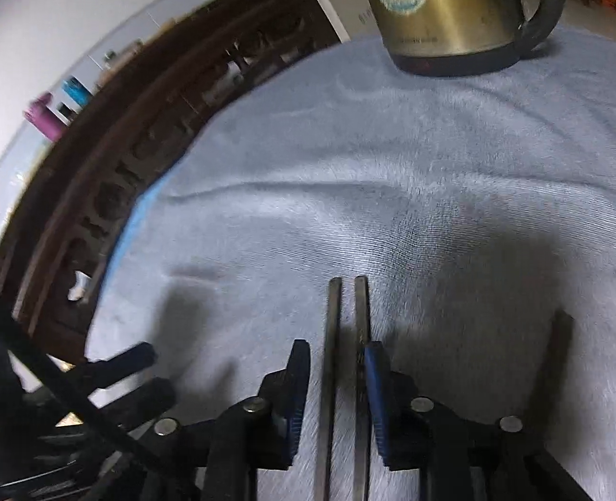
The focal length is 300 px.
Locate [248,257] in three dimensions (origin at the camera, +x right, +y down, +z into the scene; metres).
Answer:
(-0.044, 0.005, 0.218)

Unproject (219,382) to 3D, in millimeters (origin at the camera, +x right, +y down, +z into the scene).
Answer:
(-59, 85, 173)

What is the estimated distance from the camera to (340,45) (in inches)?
15.70

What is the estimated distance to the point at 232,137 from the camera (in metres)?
0.367

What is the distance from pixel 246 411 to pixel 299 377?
0.024 m

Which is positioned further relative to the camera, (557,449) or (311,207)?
(311,207)

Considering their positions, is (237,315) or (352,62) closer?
(237,315)

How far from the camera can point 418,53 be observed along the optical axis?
0.220 m

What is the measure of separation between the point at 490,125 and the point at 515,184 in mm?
61

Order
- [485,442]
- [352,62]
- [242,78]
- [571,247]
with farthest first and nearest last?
1. [242,78]
2. [352,62]
3. [571,247]
4. [485,442]

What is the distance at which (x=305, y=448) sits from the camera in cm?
12.4

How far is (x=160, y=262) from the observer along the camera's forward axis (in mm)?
293

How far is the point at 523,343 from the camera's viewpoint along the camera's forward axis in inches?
3.94

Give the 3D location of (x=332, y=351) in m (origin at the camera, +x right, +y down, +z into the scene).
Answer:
(0.012, 0.052, 0.147)

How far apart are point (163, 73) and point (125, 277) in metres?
0.336

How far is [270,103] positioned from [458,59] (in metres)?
0.251

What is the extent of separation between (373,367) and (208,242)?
0.204 m

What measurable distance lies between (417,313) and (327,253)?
6.9cm

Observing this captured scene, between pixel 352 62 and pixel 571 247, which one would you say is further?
pixel 352 62

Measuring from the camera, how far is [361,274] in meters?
0.162

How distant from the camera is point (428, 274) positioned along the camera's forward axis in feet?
0.466

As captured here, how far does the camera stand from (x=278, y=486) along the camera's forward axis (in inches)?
4.67

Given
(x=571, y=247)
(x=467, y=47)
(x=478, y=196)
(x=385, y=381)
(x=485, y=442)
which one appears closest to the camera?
(x=485, y=442)
